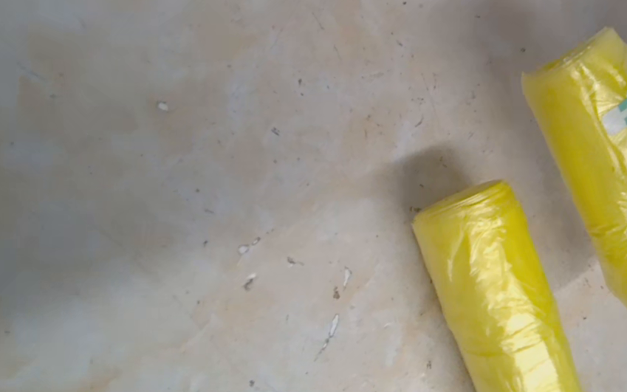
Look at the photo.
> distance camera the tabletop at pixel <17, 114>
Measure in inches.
8.3in
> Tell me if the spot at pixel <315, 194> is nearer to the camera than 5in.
no
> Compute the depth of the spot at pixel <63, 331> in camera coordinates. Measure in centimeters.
20.7cm
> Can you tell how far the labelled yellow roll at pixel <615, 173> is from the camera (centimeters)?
19.8cm
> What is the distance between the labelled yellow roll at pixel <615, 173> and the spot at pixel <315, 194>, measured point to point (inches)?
5.4in
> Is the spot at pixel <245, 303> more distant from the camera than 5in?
yes
